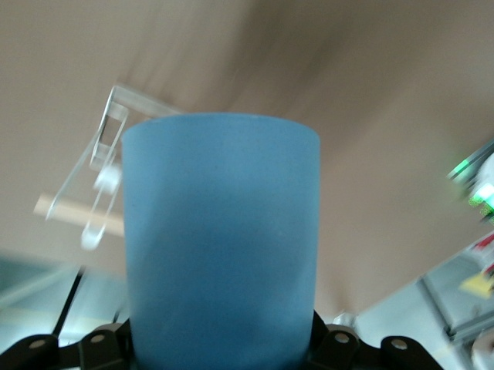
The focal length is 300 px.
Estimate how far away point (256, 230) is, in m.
0.092
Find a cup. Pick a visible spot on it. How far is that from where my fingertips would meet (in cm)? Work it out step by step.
Where the fingertips would meet: at (230, 301), depth ≈ 16.4 cm
Cup: at (221, 238), depth ≈ 9.0 cm
Forward = object depth - fingertip depth = 9.0 - 16.4 = -7.4 cm
Right of the fingertips ≈ 0.2 cm
Down from the fingertips ≈ -4.7 cm
Distance = sqrt(forward^2 + right^2 + down^2) = sqrt((-7.4)^2 + 0.2^2 + (-4.7)^2) = 8.8 cm
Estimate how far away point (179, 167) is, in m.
0.088
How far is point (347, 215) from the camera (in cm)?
61.6
